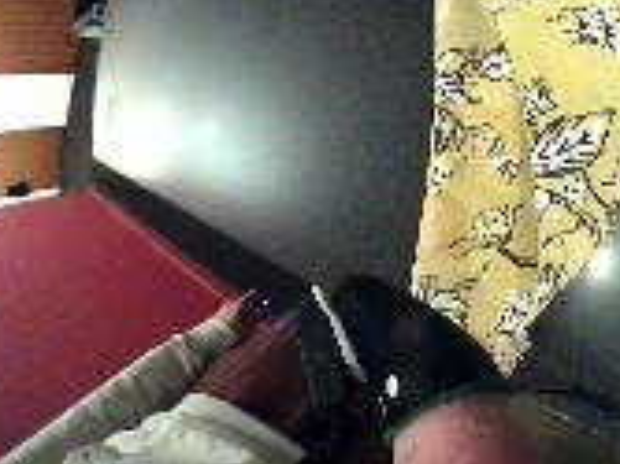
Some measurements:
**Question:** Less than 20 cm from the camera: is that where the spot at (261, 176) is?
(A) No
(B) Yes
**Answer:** A

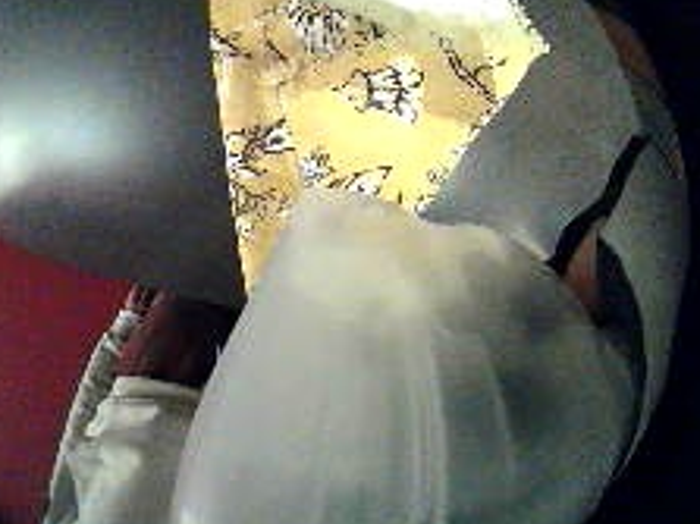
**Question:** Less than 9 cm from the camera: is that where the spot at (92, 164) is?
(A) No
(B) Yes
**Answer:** A

